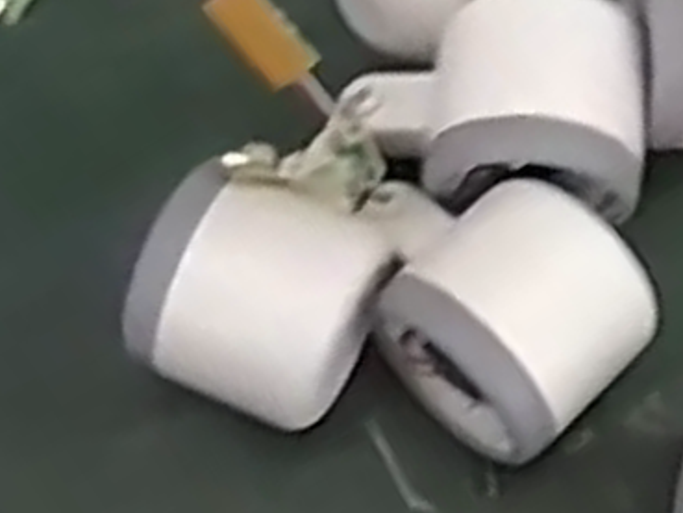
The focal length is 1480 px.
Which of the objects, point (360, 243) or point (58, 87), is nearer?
point (360, 243)

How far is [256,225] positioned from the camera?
37.7 cm

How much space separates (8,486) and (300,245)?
0.10 m

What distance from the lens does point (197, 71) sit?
0.45 meters

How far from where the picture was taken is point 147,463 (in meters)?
0.40

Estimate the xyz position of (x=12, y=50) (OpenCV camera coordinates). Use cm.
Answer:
(-10.1, -6.3, 45.6)

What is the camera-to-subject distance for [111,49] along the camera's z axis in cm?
45.9

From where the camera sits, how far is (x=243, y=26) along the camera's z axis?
0.40 metres

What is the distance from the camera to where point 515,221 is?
38.6 centimetres

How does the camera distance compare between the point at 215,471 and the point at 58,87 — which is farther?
the point at 58,87

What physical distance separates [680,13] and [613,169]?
0.154 feet

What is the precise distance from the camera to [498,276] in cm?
37.8

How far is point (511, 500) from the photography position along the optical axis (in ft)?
1.32

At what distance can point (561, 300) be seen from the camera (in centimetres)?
37.9

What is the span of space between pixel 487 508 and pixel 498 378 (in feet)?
0.14

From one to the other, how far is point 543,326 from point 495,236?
0.089 feet

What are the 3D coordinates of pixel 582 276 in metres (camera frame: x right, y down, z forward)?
(0.062, 0.005, 0.382)

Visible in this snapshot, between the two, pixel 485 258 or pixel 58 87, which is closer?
pixel 485 258

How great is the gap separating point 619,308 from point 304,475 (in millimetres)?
96

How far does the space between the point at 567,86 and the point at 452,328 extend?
0.08 meters

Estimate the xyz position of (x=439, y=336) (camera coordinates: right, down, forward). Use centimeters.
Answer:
(2.5, 2.1, 38.1)
